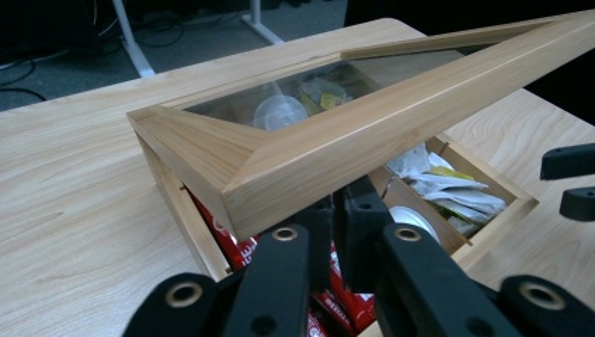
Query: Depth reading at pixel x=373, y=236?
Result: ~77 millimetres
Query: Tell me how far it is between pixel x=396, y=193 and pixel x=539, y=150.
Result: ~276 millimetres
Query: How far does pixel x=449, y=114 lie from the point of view of this shot?
Result: ~102 millimetres
Query: What's the range from the camera to pixel x=539, y=150?
Result: ~385 millimetres
Query: Judge whether pixel x=223, y=55 lies more than 700 millimetres away from the camera. Answer yes or no.
Result: yes
Query: Say how much deeper pixel x=552, y=193 sits than pixel x=361, y=188.
Result: ~252 millimetres
